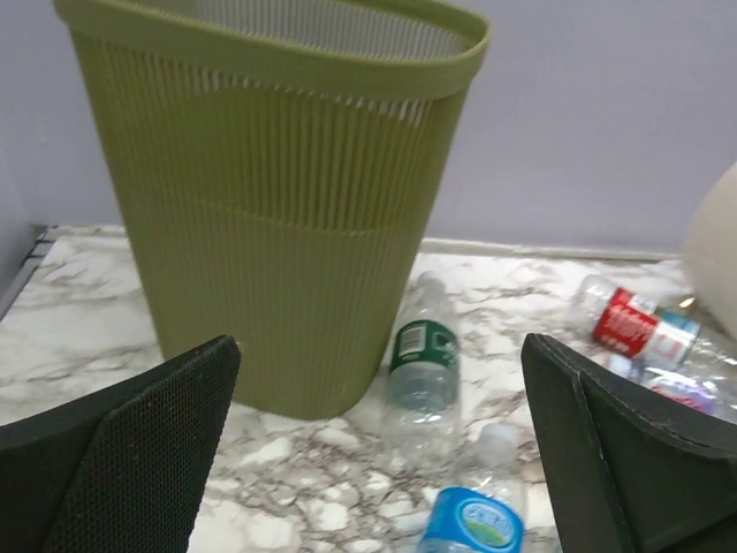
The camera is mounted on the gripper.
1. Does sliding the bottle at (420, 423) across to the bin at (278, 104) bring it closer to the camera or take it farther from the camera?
closer
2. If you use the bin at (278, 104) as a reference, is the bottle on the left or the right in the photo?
right
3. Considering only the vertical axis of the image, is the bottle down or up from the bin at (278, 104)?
down
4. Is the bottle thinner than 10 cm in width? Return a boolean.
true
